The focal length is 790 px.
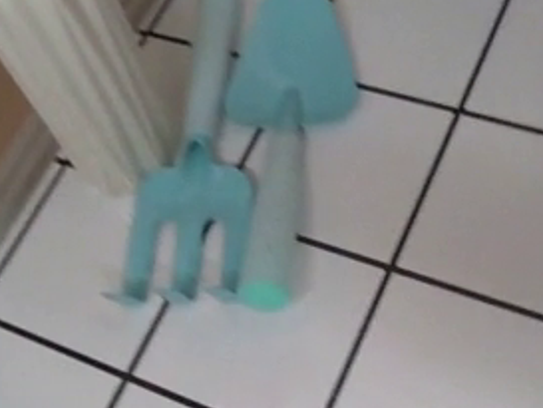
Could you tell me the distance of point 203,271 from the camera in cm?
40.7

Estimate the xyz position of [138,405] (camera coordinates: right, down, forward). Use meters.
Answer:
(-0.065, 0.098, 0.375)

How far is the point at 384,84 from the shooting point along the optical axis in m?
0.448

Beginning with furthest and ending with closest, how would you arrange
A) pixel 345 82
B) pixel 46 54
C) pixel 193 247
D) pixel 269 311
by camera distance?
pixel 345 82 → pixel 193 247 → pixel 269 311 → pixel 46 54

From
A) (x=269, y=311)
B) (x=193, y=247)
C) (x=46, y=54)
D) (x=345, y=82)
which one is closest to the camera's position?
(x=46, y=54)

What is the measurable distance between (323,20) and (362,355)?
193 mm

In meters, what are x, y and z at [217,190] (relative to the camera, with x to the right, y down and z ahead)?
(-0.028, -0.007, 0.421)

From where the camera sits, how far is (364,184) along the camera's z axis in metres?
0.417

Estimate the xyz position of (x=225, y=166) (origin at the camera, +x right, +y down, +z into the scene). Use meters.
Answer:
(-0.025, -0.020, 0.437)

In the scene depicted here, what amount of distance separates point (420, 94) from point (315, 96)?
5.8cm

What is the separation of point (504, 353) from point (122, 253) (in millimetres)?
203

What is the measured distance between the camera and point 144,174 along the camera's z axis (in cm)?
43.0

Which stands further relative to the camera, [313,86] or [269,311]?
[313,86]

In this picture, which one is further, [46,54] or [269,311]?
[269,311]

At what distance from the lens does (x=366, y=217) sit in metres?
0.406

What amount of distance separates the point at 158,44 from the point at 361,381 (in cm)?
24.9

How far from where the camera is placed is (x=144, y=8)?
0.516 metres

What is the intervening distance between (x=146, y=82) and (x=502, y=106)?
187 mm

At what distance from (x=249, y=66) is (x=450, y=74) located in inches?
4.39

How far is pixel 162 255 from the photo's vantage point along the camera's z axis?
16.34 inches

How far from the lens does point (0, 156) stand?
487 mm

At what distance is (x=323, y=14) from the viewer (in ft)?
1.490

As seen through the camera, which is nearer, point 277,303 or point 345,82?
point 277,303
